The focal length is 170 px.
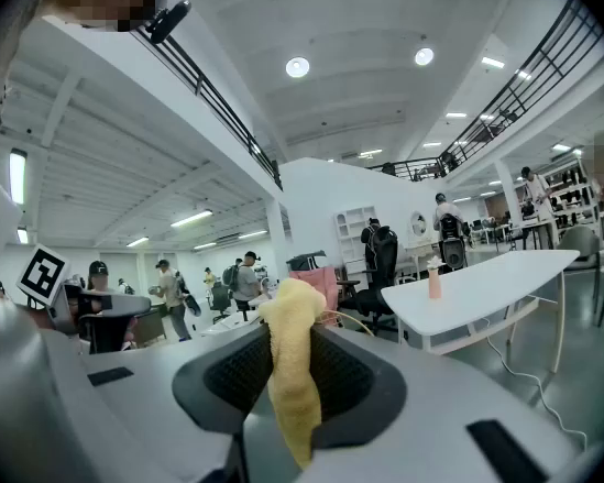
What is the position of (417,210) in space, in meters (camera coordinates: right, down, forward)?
(3.018, -0.792, 3.786)

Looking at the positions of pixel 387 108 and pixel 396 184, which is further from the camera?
pixel 387 108

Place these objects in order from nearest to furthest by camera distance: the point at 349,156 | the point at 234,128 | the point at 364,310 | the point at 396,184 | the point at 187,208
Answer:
the point at 364,310, the point at 234,128, the point at 187,208, the point at 396,184, the point at 349,156

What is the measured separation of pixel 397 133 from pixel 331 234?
22.708ft

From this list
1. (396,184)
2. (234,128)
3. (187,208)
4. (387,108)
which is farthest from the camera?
(387,108)

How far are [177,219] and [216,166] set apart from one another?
251.0 cm

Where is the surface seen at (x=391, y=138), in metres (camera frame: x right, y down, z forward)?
(4.529, -5.176, 6.939)

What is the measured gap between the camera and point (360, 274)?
132.40 inches

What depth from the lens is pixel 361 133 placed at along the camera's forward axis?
6.735 meters

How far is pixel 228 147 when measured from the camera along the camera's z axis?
5.779 feet

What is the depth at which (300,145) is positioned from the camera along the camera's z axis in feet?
23.639

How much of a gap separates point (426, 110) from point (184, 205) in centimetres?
900.7

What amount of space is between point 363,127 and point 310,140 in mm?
2519

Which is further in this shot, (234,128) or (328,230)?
(328,230)

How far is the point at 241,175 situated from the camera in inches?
86.90

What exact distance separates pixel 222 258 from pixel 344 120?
742.9 centimetres

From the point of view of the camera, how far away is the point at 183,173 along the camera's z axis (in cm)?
204.3

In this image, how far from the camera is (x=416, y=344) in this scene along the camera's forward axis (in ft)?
4.090

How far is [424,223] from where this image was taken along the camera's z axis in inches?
148.49

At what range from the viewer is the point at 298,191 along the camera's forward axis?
4270 millimetres

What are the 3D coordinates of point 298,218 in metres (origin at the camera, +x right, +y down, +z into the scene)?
(-0.082, -0.593, 4.188)

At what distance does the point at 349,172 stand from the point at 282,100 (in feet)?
11.686
